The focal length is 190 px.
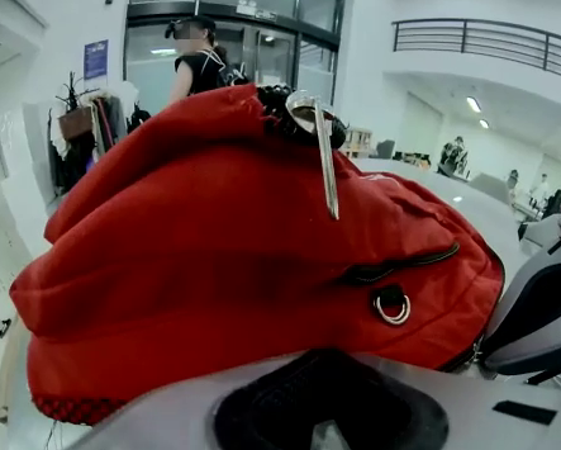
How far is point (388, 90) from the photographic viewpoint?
3.70 meters

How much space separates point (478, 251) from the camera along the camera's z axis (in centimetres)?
15.8

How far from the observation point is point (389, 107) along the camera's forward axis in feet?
13.00

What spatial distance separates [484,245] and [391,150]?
3.92 metres

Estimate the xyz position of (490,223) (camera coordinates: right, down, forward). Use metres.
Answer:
(0.501, -0.027, 0.298)

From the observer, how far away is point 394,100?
3942 millimetres

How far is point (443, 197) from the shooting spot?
430 millimetres

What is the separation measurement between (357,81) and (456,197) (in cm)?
405.7

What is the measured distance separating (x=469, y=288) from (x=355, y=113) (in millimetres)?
4394

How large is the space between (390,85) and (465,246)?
17.622 ft

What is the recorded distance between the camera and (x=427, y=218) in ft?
0.50

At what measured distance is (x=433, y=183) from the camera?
0.56 m

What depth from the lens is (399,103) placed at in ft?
13.29

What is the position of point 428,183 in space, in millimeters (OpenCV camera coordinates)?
(507, -168, 550)

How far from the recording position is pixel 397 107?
407.8 centimetres

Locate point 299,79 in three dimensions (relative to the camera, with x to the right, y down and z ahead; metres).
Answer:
(0.229, -2.660, 3.157)
